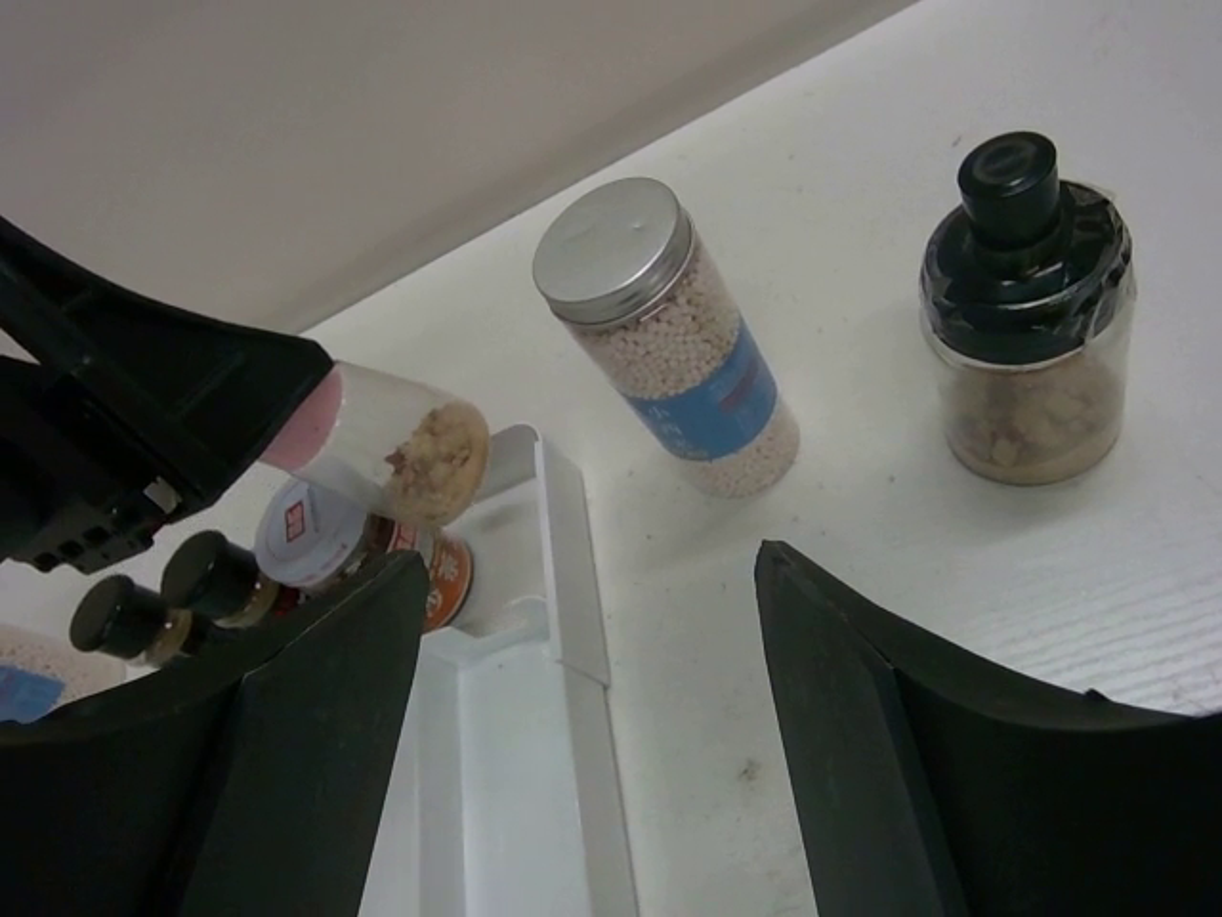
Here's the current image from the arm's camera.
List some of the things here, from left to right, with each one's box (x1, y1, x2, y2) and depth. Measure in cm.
small bottle with black cap: [69, 575, 214, 669]; 37.0 cm
small bottle with black cap: [160, 531, 304, 629]; 35.4 cm
jar with white lid: [254, 480, 474, 632]; 34.0 cm
white plastic tray: [361, 426, 638, 917]; 33.6 cm
clear jar with blue label: [535, 178, 800, 497]; 24.6 cm
small bottle with black cap: [920, 132, 1136, 485]; 21.9 cm

